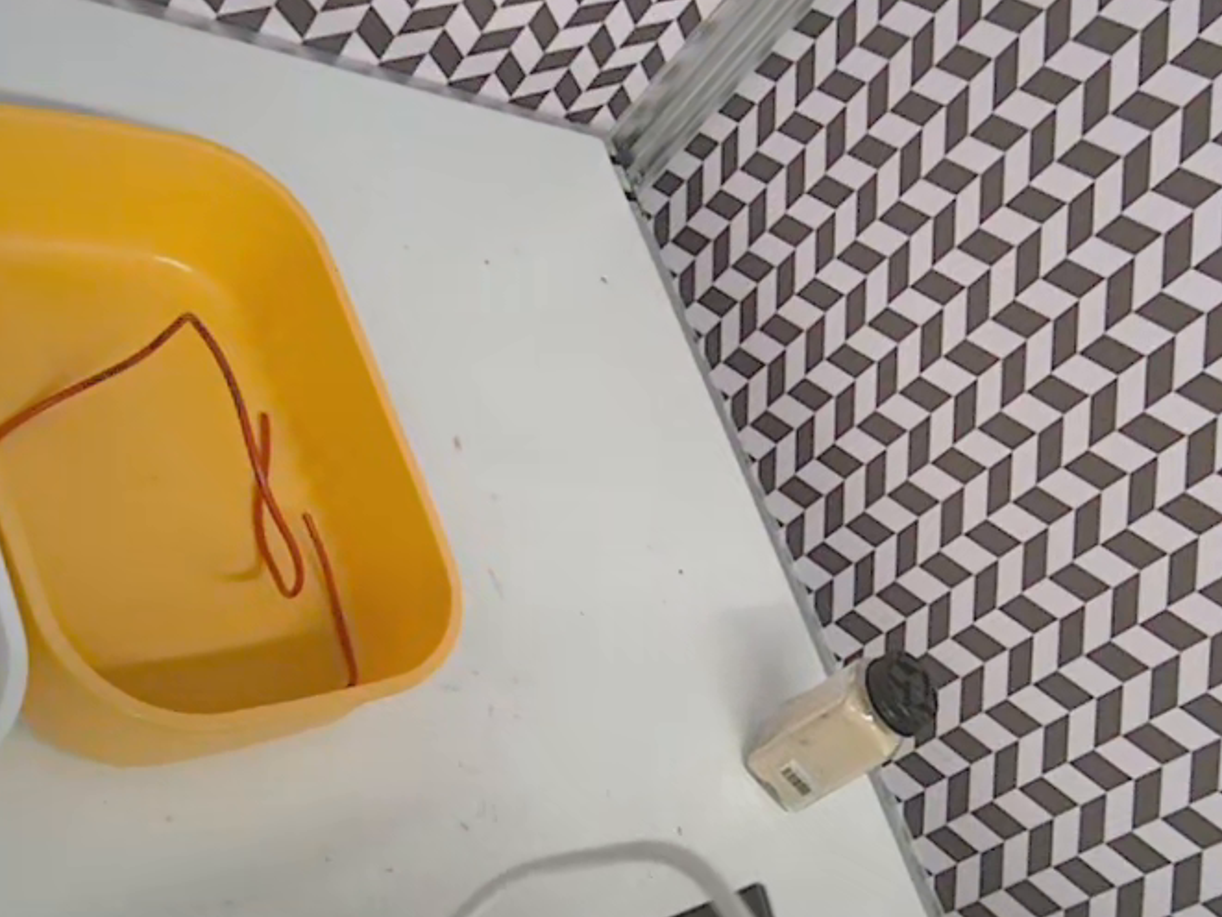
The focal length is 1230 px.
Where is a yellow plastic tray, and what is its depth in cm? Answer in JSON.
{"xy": [115, 148], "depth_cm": 52.1}
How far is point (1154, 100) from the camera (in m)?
0.685
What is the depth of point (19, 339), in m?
0.518
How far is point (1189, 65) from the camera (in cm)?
67.1
